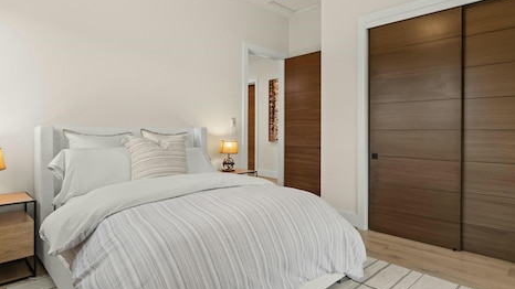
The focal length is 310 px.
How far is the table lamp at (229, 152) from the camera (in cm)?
392.4
